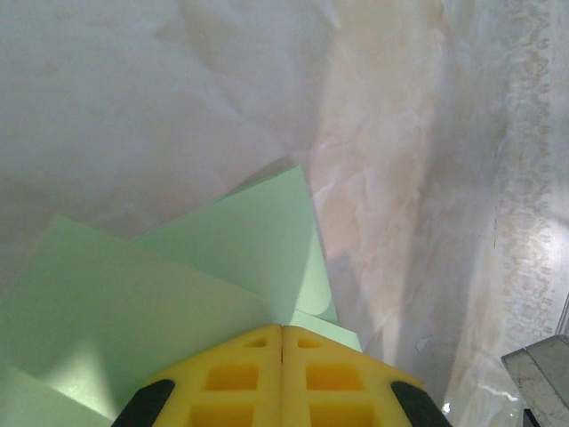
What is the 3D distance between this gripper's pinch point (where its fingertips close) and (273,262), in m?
0.022

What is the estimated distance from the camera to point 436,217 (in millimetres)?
168

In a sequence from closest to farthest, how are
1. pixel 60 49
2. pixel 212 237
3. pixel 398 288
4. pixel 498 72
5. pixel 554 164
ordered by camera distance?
1. pixel 60 49
2. pixel 212 237
3. pixel 398 288
4. pixel 498 72
5. pixel 554 164

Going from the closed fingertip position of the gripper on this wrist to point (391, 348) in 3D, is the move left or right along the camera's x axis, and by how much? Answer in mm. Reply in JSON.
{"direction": "right", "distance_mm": 46}

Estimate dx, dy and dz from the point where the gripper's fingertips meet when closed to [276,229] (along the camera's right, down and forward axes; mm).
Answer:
(-2, -31, 1)

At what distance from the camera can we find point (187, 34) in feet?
0.247

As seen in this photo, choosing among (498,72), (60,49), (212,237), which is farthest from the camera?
(498,72)

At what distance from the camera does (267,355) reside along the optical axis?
0.244ft

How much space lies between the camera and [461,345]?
20.4 centimetres

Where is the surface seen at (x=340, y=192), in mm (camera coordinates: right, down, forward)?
(21, -8, 116)

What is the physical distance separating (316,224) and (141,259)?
5.5 cm

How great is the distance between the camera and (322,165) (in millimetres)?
108

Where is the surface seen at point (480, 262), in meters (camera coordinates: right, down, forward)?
(0.127, 0.029, 0.219)

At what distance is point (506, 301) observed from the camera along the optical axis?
0.266m

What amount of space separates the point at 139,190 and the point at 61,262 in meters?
0.019

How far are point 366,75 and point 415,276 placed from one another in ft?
0.293

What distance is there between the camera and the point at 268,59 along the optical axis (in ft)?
0.298

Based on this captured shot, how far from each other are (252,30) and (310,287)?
72mm

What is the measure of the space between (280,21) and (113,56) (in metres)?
0.048

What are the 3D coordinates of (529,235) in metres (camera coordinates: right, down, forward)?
(0.224, 0.017, 0.310)

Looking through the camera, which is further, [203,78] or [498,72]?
[498,72]

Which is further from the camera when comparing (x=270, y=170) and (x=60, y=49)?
(x=270, y=170)

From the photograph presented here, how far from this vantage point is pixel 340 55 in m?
0.112

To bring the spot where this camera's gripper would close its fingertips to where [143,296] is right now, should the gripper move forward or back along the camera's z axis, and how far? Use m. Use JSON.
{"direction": "back", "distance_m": 0.023}

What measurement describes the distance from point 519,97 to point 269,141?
0.260m

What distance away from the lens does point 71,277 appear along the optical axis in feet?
0.202

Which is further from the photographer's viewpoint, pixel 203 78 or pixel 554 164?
pixel 554 164
